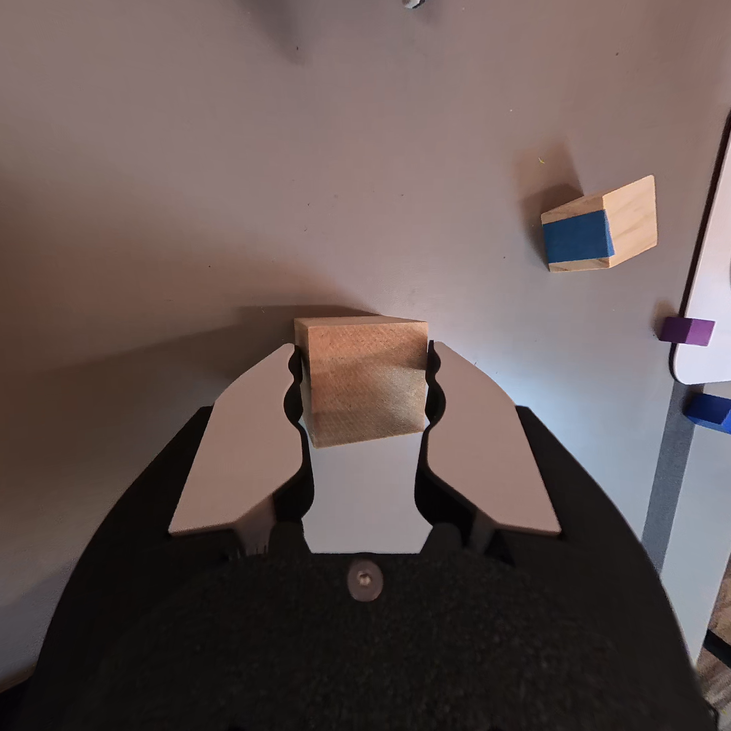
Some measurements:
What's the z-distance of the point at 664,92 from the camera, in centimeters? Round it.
That's 20 centimeters.
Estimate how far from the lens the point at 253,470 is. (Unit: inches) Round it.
The camera is 3 inches from the point at 253,470.
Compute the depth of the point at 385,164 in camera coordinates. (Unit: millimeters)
About 159 millimeters from the camera.
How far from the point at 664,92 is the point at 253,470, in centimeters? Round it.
Close to 33 centimeters.
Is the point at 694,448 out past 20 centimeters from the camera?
Yes
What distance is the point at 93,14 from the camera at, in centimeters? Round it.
I'd say 11 centimeters.
